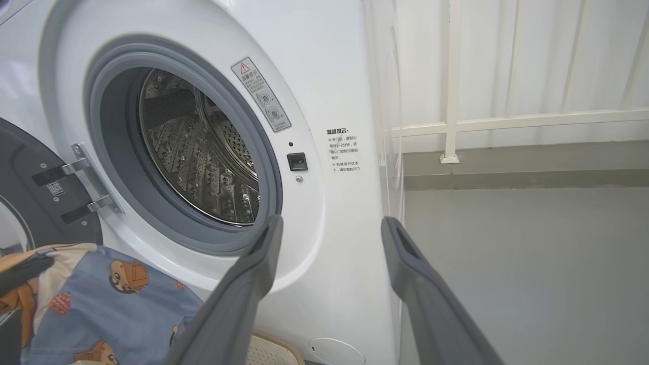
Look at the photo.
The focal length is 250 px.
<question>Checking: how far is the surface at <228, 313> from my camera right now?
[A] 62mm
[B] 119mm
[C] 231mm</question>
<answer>[A] 62mm</answer>
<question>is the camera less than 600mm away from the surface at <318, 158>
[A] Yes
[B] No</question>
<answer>[A] Yes</answer>
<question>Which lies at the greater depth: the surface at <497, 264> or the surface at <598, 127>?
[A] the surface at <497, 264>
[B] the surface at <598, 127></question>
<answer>[B] the surface at <598, 127></answer>
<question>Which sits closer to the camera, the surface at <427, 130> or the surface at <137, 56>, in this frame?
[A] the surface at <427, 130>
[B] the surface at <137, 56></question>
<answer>[B] the surface at <137, 56></answer>
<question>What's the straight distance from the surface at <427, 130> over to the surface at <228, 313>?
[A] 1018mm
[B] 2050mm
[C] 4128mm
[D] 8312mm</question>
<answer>[A] 1018mm</answer>
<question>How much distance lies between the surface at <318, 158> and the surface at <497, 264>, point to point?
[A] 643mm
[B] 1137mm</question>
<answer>[A] 643mm</answer>
